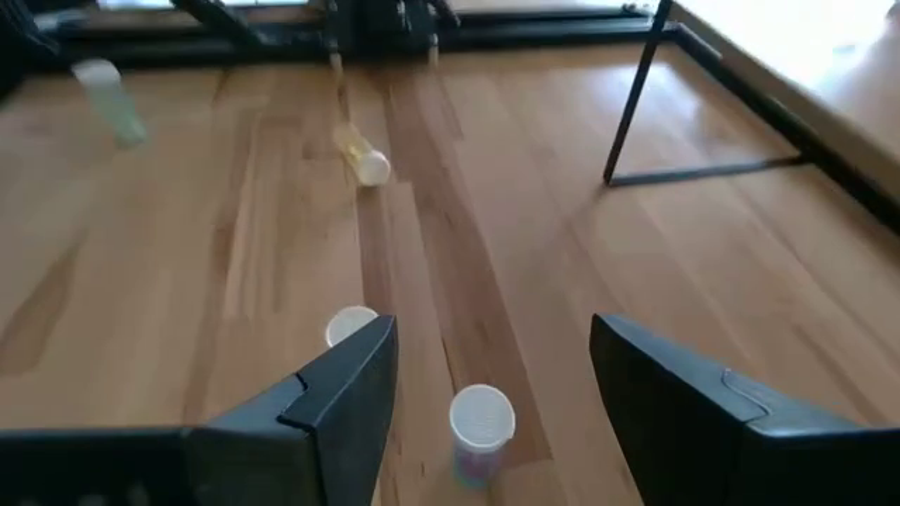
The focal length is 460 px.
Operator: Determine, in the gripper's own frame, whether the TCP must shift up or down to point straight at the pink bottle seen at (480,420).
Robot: down
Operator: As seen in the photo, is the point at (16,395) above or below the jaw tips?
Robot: Below
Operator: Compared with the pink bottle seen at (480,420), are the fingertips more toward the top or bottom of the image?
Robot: Top
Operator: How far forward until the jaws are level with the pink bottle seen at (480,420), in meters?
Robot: 0.052
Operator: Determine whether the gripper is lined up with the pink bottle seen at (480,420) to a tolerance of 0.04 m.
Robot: No
